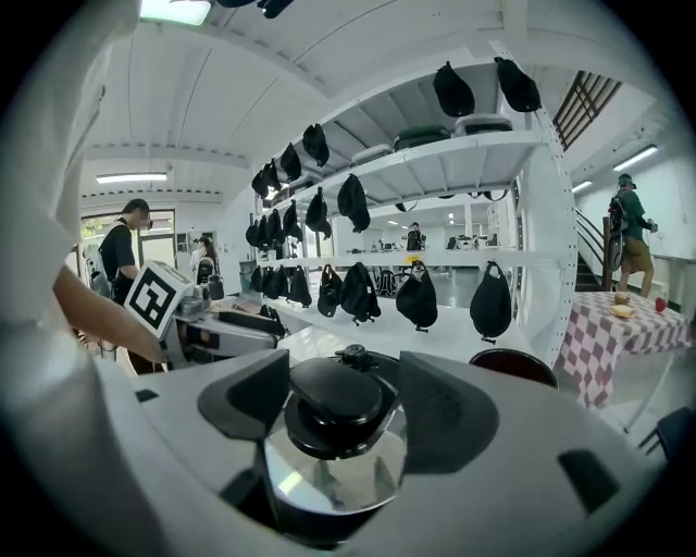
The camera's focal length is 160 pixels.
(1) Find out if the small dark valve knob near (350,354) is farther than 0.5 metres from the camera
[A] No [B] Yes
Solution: A
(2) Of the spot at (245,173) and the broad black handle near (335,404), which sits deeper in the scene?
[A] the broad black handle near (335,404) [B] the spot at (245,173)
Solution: B
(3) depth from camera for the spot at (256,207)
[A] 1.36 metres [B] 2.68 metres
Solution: A
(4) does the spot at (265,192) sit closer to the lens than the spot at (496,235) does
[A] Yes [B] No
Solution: A
